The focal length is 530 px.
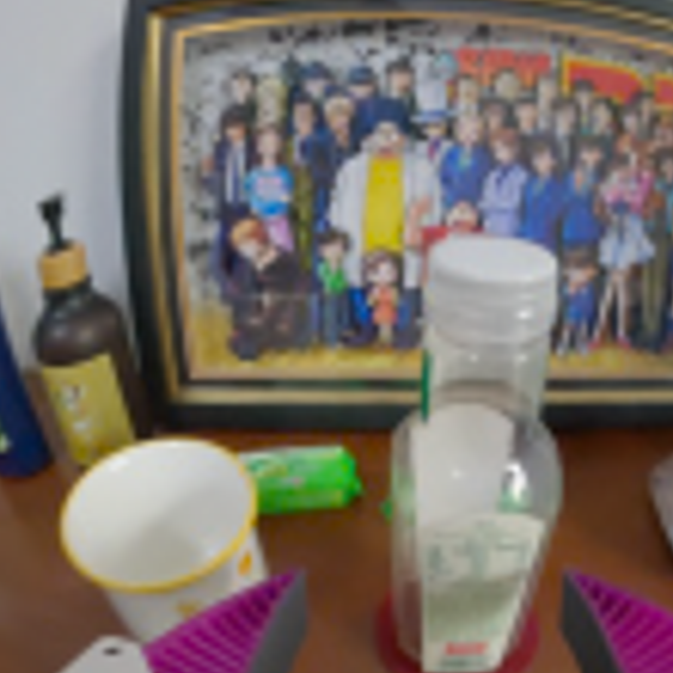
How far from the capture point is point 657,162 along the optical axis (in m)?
0.323

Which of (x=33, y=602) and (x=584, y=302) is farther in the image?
(x=584, y=302)

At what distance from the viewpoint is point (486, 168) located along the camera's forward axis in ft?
1.125

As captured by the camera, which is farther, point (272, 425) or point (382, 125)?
point (272, 425)

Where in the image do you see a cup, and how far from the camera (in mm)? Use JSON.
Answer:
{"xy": [168, 523], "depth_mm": 269}

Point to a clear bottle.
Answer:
[480, 468]

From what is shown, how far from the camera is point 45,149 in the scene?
428 mm

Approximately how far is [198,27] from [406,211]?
0.208m

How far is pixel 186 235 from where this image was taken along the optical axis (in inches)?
15.07

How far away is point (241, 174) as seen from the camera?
365 millimetres

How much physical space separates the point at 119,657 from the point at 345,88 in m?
0.348

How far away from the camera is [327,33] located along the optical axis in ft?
1.091

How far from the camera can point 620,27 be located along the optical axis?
295 mm

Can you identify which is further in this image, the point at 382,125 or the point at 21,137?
the point at 21,137

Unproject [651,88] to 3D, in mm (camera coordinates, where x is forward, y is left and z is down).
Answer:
(311, -219, -189)

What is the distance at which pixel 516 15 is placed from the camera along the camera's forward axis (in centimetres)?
30.7

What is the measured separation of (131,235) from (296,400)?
17.4cm

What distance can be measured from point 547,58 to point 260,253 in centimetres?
24.7

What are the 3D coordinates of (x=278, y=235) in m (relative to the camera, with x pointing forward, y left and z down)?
(0.374, 0.043, -0.071)
